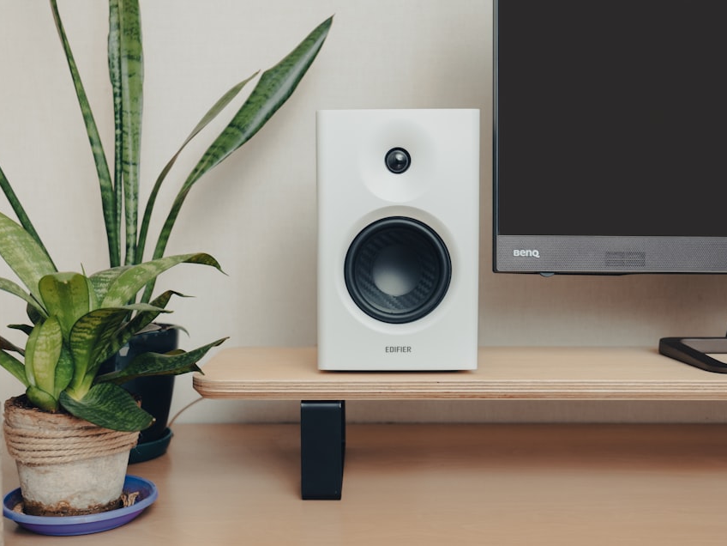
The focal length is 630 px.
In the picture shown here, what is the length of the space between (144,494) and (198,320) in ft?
1.18

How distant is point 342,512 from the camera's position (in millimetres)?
614

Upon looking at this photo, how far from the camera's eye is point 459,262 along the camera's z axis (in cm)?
67

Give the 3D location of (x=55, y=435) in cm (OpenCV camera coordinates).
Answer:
(-26, 14, 53)

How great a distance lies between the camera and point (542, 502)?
65cm

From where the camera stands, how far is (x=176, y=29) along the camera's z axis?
3.06 feet

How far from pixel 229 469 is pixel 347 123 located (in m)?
0.42

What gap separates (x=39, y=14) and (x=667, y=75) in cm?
89

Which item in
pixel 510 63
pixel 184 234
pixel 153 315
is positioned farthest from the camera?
pixel 184 234

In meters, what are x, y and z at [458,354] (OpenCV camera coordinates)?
(0.10, 0.09, 0.68)

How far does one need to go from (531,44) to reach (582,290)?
15.0 inches

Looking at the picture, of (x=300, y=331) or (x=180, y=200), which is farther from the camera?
(x=300, y=331)

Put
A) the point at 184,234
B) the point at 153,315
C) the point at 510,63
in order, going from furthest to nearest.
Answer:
the point at 184,234 → the point at 510,63 → the point at 153,315

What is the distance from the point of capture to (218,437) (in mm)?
869

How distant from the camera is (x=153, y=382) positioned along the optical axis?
76 cm

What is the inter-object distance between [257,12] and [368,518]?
0.73 meters

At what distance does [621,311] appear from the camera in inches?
38.1

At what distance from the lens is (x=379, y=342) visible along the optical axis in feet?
2.20

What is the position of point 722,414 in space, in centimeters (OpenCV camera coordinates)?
(54, 21, 97)

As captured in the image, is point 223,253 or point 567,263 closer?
point 567,263

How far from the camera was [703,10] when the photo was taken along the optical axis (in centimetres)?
79

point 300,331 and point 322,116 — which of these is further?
point 300,331

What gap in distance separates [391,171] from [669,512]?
1.44 ft
